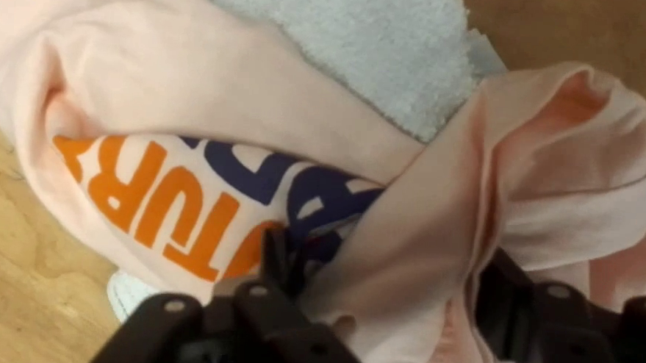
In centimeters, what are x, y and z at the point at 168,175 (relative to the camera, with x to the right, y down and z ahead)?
(-5.4, -0.2, 18.3)

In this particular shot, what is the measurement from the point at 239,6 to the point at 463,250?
0.141 meters

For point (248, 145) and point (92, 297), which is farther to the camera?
point (92, 297)

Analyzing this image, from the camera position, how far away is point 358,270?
0.156m

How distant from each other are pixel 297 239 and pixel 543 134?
78mm

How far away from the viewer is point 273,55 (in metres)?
0.203

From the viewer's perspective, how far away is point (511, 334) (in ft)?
0.446

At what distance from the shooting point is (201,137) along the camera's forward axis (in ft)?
0.639

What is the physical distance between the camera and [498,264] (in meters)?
0.145

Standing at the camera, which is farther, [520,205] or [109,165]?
[109,165]

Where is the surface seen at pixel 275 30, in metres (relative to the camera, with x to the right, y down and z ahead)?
(-0.019, -0.058, 0.208)

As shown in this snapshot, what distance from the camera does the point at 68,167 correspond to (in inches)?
7.70

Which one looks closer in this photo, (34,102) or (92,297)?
(34,102)

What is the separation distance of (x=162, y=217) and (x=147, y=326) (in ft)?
0.266

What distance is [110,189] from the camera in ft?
0.610

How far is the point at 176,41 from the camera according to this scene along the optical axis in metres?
0.199

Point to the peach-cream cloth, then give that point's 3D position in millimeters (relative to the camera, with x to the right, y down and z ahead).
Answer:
(214, 73), at (-41, -40, 198)

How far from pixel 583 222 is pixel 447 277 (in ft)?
0.156
